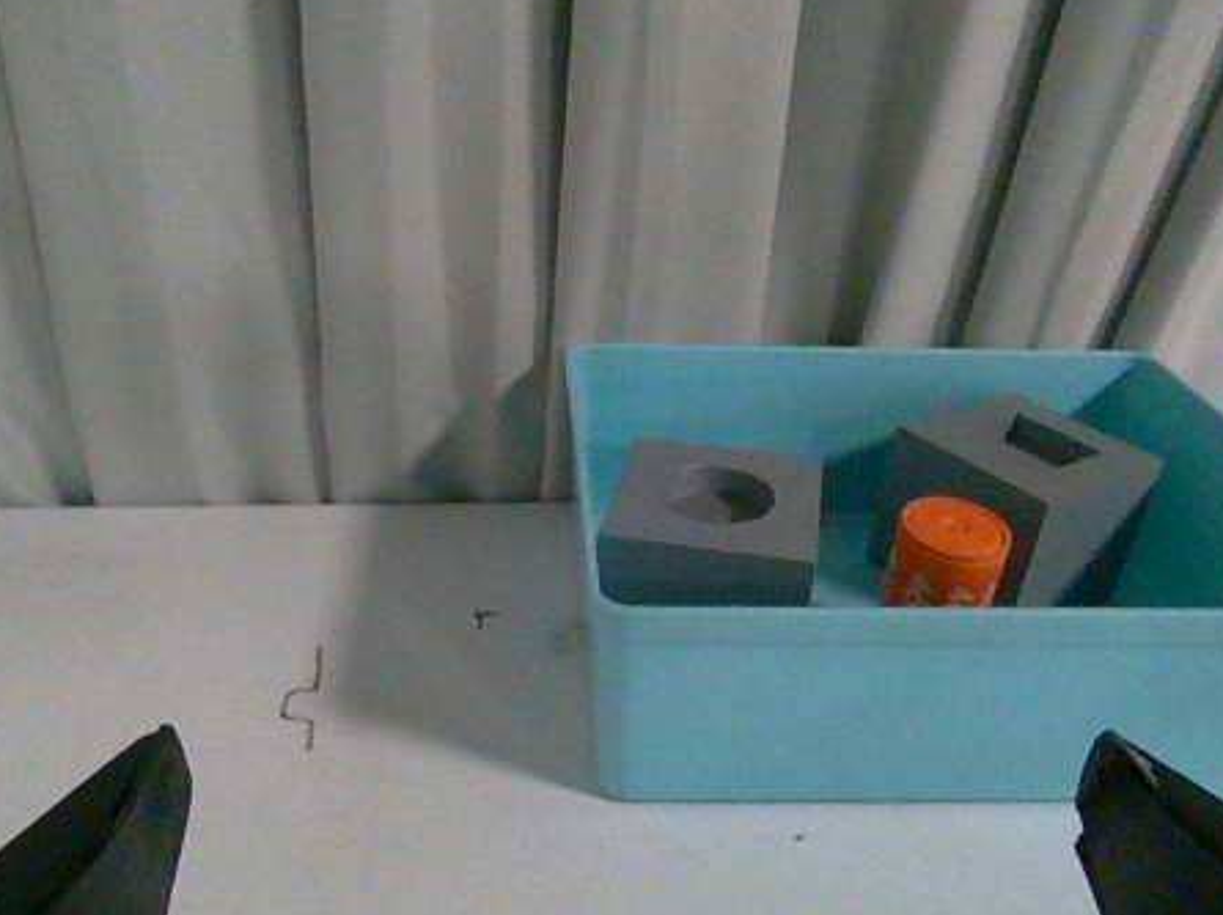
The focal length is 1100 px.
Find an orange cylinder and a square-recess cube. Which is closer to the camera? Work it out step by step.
Orange cylinder: at (955, 545), depth ≈ 44.7 cm
Square-recess cube: at (1070, 484), depth ≈ 49.8 cm
Comparison: 44.7 < 49.8
Answer: orange cylinder
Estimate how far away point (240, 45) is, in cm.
49.2
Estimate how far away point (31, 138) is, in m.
0.51
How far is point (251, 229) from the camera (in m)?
0.54
